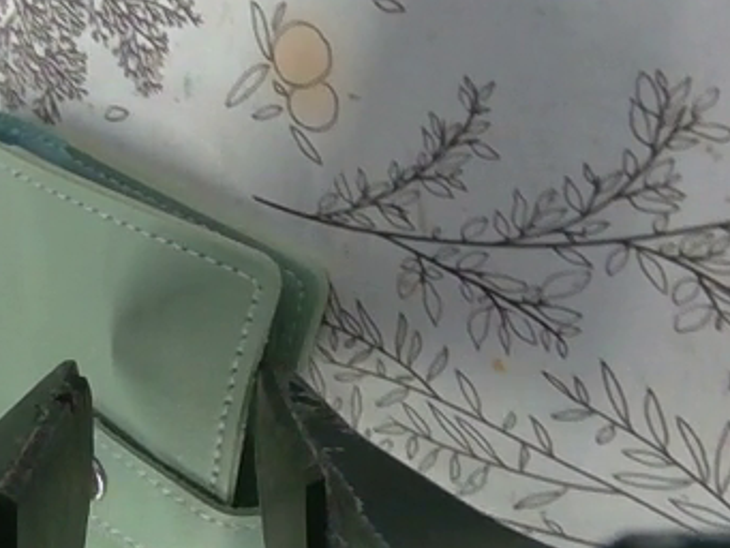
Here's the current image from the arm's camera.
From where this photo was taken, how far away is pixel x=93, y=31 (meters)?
0.16 m
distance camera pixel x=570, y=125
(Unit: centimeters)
12 cm
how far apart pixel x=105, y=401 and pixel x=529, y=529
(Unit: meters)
0.07 m
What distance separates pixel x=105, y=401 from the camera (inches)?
6 in
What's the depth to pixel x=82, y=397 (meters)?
0.13 m
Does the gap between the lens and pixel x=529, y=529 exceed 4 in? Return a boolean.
true
